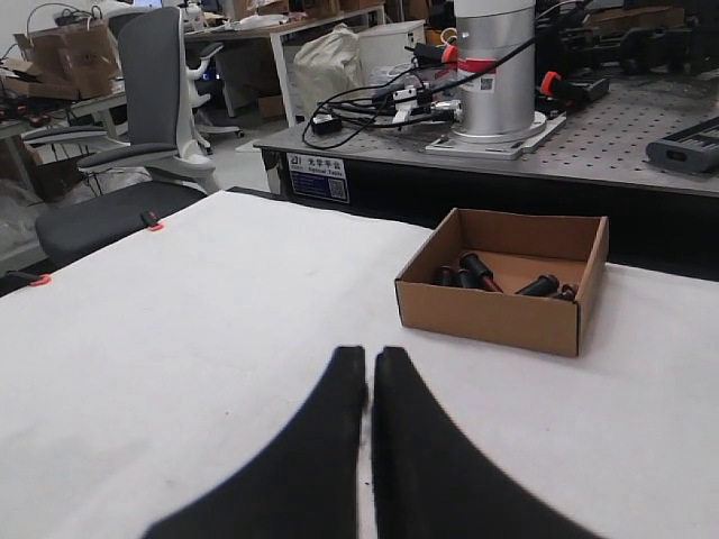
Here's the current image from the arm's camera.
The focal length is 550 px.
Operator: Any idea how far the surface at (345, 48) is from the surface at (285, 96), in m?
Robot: roughly 0.644 meters
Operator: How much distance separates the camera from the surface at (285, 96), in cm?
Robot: 433.7 centimeters.
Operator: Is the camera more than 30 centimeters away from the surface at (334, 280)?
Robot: Yes
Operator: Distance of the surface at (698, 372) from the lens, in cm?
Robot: I'd estimate 39.3 centimeters.
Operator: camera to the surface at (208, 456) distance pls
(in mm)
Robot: About 394 millimeters from the camera.
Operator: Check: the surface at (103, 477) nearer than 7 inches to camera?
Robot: No
